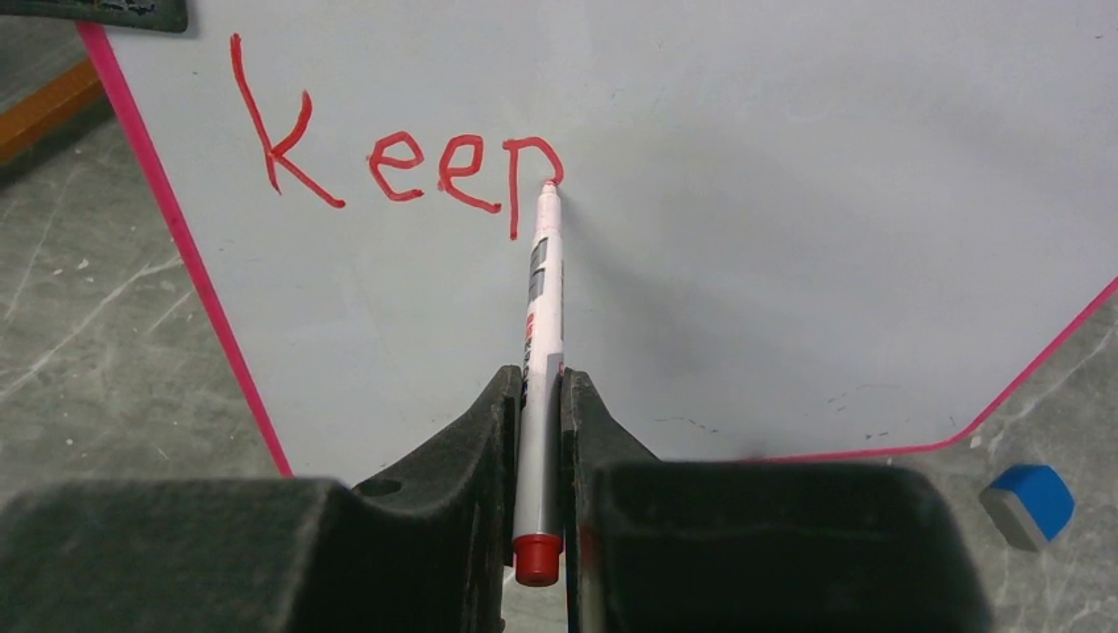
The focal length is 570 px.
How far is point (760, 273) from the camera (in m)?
0.25
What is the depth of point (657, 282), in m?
0.24
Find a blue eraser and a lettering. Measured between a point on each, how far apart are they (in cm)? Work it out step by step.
Blue eraser: pixel (1026, 500), depth ≈ 38.9 cm
Lettering: pixel (401, 137), depth ≈ 18.3 cm
Offset in the image plane ≈ 41.2 cm
Depth offset = 38.9 − 18.3 = 20.6 cm
Distance = √(offset in the image plane² + depth offset²) = √(41.2² + 20.6²) = 46.1 cm
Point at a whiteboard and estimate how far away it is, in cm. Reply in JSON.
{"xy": [840, 158], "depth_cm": 21.1}
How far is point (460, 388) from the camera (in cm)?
27.1
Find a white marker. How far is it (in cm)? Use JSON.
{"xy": [537, 520], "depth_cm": 10.6}
